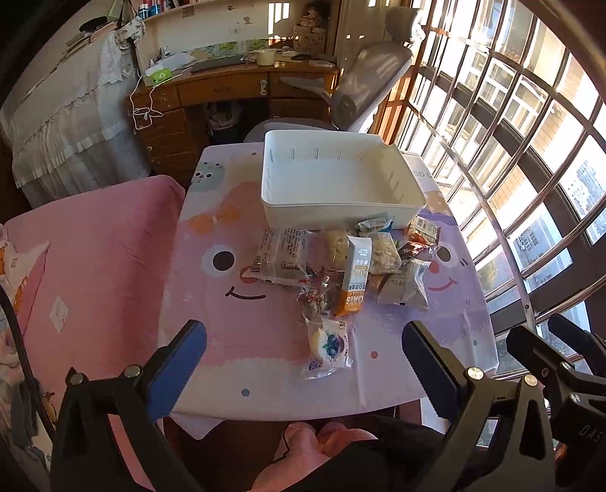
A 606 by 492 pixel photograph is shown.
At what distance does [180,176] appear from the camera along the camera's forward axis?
4.750 feet

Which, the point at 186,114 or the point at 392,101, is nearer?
the point at 392,101

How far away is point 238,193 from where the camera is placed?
570 mm

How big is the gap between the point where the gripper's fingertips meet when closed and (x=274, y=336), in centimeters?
31.5

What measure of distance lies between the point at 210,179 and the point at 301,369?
0.528 meters

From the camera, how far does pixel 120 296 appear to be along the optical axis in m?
0.538

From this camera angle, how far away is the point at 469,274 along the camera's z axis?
1.516 ft

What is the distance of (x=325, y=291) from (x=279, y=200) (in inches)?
10.02

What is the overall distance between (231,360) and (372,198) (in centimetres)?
48.3

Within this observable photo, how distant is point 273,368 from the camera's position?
391mm

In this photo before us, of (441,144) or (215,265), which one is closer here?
(215,265)

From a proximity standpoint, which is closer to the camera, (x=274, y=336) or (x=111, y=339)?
(x=274, y=336)

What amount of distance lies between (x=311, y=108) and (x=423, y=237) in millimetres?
1030

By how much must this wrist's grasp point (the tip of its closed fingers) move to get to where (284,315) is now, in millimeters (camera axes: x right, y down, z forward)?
(-33, 77, 310)

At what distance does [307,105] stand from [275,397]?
1.309 metres

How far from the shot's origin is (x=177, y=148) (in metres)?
1.239

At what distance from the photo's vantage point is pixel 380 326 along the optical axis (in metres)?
0.426

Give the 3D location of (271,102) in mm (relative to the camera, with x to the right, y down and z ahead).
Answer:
(-163, -839, 1060)

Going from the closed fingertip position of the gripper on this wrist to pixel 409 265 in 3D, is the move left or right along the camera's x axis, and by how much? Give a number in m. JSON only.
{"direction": "right", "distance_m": 0.193}

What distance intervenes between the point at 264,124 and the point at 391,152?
78.8cm

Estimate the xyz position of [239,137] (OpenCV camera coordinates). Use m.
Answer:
(-0.480, -0.919, 1.581)

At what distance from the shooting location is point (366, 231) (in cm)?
44.7

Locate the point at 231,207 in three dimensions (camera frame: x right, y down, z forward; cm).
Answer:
(-17.3, -12.2, 54.8)

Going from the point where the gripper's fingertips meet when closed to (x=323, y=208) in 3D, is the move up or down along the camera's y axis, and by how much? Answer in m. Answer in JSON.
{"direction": "up", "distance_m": 0.124}

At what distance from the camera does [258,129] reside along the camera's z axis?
1.029 metres

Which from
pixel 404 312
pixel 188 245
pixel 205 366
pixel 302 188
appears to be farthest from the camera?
pixel 302 188

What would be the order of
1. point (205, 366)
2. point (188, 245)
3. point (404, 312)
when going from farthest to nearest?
point (188, 245)
point (404, 312)
point (205, 366)
